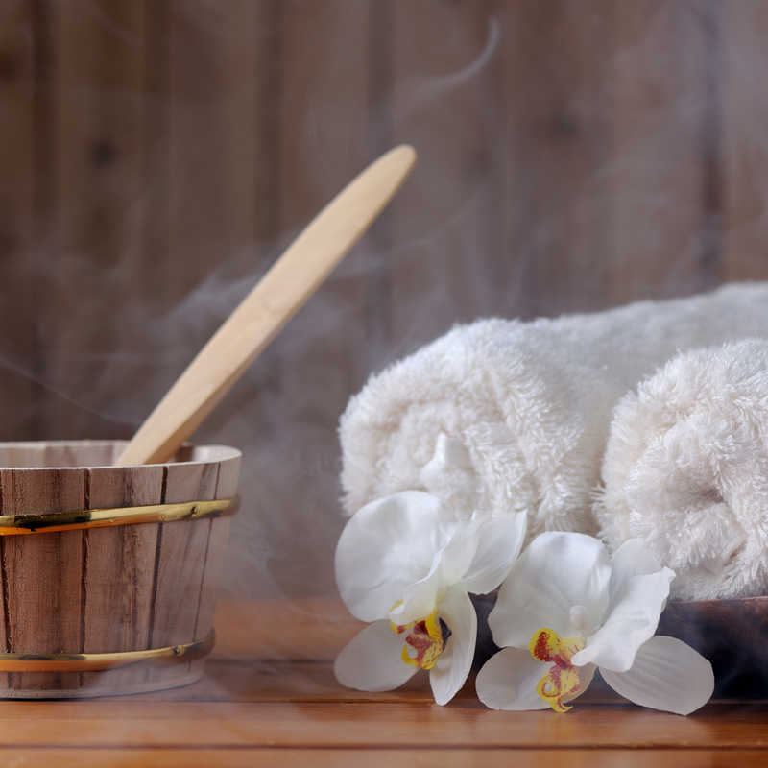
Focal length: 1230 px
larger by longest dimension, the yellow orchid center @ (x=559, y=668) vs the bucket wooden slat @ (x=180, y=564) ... bucket wooden slat
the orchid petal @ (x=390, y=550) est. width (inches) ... 1.9
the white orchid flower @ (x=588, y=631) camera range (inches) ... 17.6
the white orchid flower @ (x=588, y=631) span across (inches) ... 3.2
